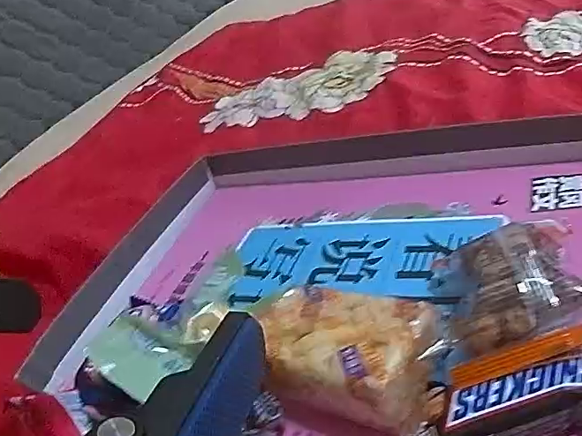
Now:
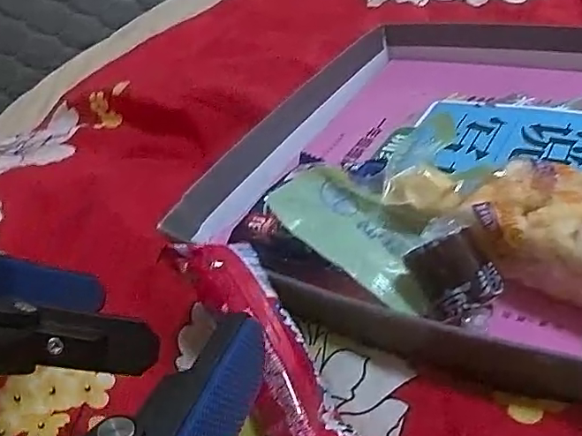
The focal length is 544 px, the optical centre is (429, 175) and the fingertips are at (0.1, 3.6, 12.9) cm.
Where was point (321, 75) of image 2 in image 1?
[149, 215]
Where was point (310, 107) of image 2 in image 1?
[141, 248]
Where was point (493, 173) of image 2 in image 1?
[272, 303]
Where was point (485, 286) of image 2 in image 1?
[260, 413]
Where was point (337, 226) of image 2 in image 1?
[146, 367]
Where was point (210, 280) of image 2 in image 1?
[46, 426]
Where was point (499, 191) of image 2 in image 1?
[274, 323]
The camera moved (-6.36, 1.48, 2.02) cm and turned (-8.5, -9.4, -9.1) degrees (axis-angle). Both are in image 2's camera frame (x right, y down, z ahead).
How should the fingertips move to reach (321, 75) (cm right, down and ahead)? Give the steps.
Match in image 1: (149, 215)
Lens distortion: too large to triangulate
Depth ≈ 34.0 cm
Right of the camera ≈ -6.9 cm
Down from the camera ≈ -6.4 cm
Offset = (right, down, depth) - fingertips = (-6.9, -6.4, 34.0) - (0.1, 3.6, 12.9) = (-7.0, -10.0, 21.1) cm
Would the fingertips close on that exact spot? no
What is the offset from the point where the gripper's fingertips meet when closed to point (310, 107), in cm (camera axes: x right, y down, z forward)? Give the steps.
Match in image 1: (141, 248)
Lens distortion: too large to triangulate
Depth ≈ 33.1 cm
Right of the camera ≈ -7.4 cm
Down from the camera ≈ -4.3 cm
Offset = (right, down, depth) - fingertips = (-7.4, -4.3, 33.1) - (0.1, 3.6, 12.9) = (-7.5, -7.9, 20.2) cm
Would the fingertips close on that exact spot? no
